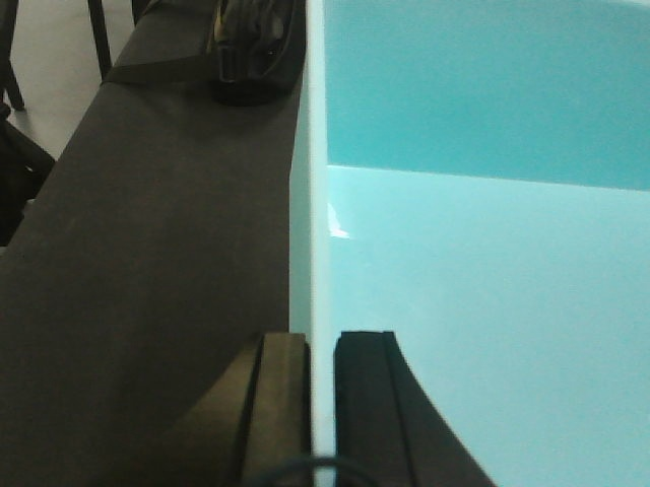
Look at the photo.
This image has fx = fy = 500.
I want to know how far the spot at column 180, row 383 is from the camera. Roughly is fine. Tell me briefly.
It's 462 millimetres away.

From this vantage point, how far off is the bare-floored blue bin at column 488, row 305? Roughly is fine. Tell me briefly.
Estimated at 224 millimetres.

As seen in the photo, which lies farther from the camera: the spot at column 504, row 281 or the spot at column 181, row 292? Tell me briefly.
Farther: the spot at column 181, row 292

